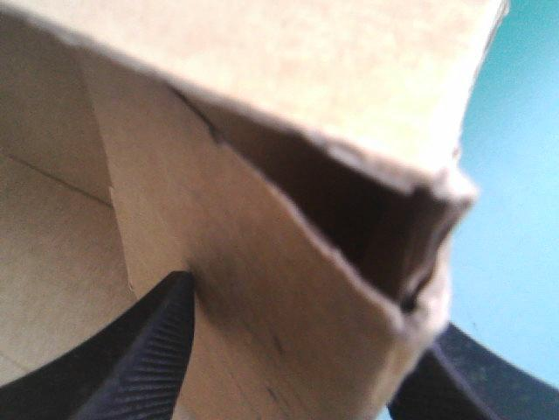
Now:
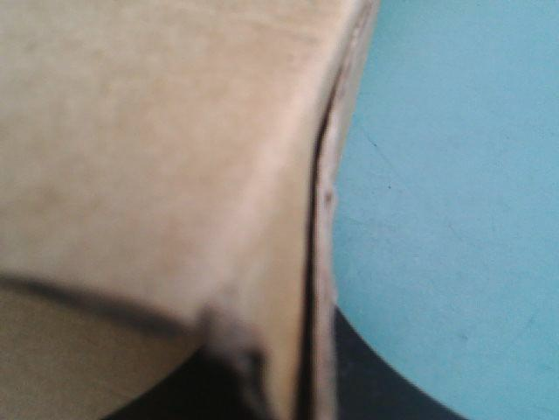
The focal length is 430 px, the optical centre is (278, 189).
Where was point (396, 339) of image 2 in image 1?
out of view
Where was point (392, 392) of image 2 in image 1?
on the gripper
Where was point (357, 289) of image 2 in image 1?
out of view
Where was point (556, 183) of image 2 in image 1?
out of view
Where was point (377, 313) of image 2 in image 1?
out of view
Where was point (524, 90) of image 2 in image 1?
out of view
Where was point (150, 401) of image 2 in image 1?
on the gripper
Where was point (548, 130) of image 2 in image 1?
out of view
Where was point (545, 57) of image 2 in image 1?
out of view
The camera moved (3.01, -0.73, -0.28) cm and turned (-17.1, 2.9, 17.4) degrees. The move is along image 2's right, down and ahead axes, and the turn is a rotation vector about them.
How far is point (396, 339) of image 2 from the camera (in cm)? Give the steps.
Same point in image 1: out of view, so can't triangulate
Depth ~ 23.3 cm
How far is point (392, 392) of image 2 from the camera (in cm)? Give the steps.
Same point in image 1: it moves with the camera, so can't triangulate
Depth ~ 6.7 cm
